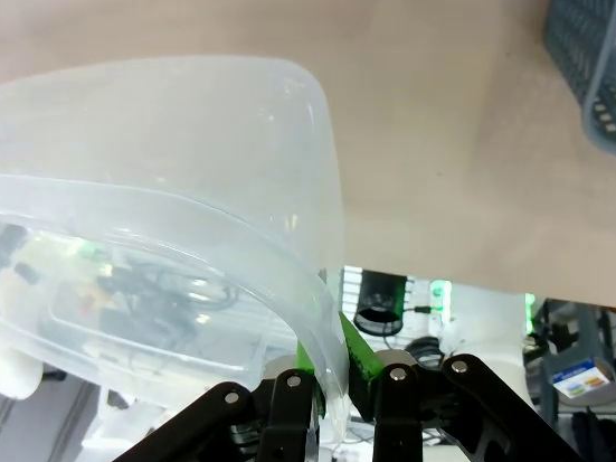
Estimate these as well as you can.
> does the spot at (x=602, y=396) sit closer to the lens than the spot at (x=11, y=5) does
no
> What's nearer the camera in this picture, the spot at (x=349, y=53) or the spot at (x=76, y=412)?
spot at (x=349, y=53)
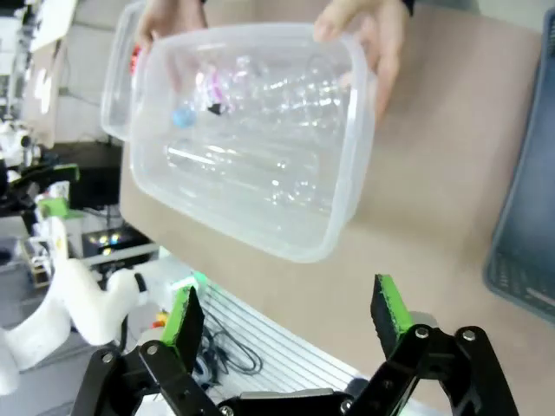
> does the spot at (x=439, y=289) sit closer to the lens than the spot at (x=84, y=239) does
yes
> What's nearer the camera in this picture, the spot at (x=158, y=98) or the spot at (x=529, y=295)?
spot at (x=529, y=295)
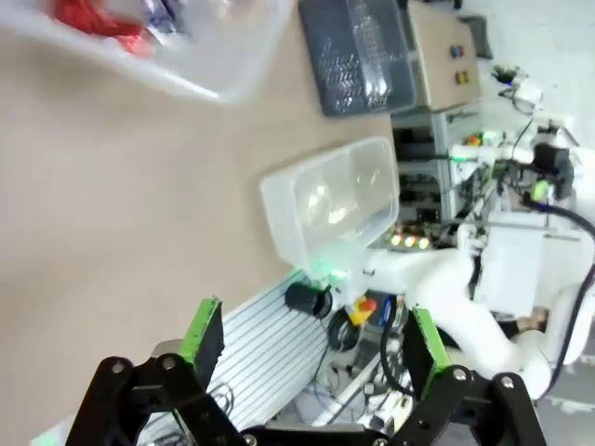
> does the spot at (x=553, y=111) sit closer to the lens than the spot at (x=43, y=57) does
no
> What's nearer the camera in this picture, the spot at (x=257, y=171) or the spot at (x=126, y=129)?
spot at (x=126, y=129)
